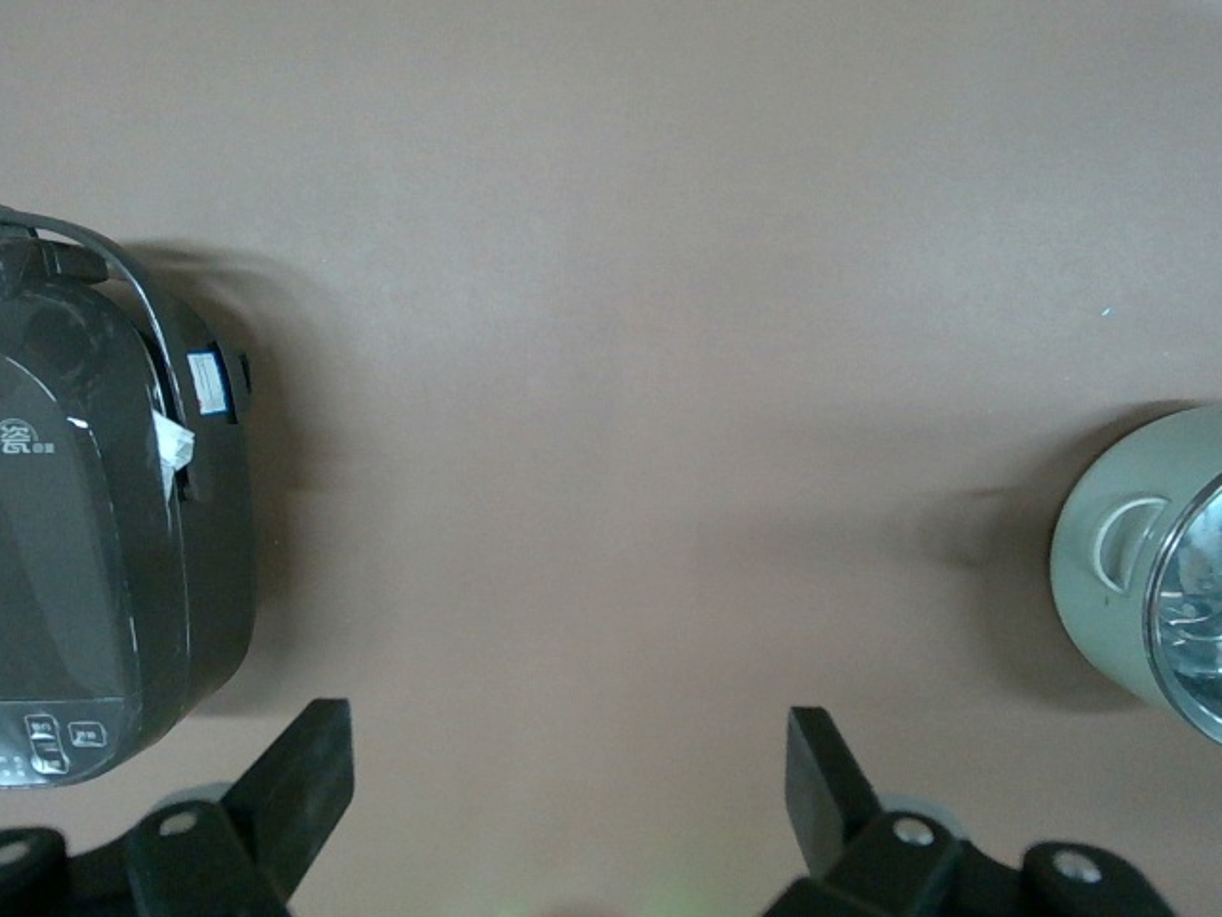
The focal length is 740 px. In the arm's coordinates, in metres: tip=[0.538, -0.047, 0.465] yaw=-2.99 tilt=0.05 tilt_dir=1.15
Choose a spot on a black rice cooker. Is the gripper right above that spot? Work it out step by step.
Black rice cooker: pixel (107, 554)
Where the gripper would land: (620, 467)
Offset right in the image ≈ -0.319 m
Offset up in the image ≈ -0.027 m
Image right, in the arm's axes = (cos(yaw), sin(yaw)) = (cos(-2.99), sin(-2.99)) = (-0.989, -0.151)
Image up, in the arm's axes = (-sin(yaw), cos(yaw)) = (0.151, -0.989)
Move = offset right · image right + offset up · image up = -0.319 · (-0.989, -0.151) + (-0.027) · (0.151, -0.989) = (0.311, 0.075) m
Goal = tip + move = (0.538, -0.047) + (0.311, 0.075) = (0.849, 0.028) m
Distance to move = √(0.311² + 0.075²) = 0.320 m
Lined up (within 0.02 m)? 0.320 ≥ 0.02, so no
